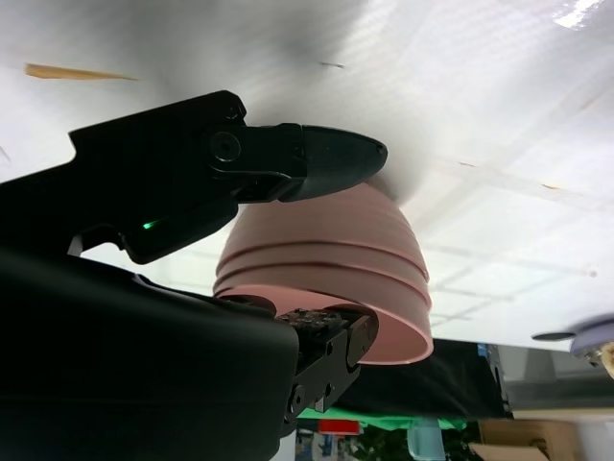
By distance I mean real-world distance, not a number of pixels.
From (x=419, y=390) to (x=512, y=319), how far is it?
16.41 inches

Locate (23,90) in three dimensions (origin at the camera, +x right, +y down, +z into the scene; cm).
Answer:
(-13.4, -6.7, 17.5)

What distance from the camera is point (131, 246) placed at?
7.4 centimetres

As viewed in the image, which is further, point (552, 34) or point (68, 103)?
point (68, 103)

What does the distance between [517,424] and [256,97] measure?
2.014 m

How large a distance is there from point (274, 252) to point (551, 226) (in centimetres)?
23.5

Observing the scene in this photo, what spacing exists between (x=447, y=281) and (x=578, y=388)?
5.550 ft

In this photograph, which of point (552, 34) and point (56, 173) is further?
point (552, 34)

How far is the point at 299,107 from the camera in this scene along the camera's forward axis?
18.5 cm

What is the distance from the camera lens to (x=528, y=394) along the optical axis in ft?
5.624

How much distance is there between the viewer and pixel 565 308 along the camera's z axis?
0.479m

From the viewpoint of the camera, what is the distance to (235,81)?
6.69 inches

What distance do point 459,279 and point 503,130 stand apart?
0.237 m

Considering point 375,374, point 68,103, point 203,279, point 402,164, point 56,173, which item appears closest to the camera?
point 56,173

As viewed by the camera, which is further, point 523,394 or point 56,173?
point 523,394

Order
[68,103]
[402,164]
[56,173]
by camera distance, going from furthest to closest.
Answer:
[402,164] → [68,103] → [56,173]

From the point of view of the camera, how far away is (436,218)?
0.932ft

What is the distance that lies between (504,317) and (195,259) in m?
0.422

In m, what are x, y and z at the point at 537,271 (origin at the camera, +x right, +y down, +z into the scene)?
(0.229, 0.038, 0.378)

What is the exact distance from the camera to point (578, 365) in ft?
5.405

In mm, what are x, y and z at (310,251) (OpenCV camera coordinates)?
(0, 8, 175)

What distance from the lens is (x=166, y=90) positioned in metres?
0.175

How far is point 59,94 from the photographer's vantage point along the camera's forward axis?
17.7 centimetres
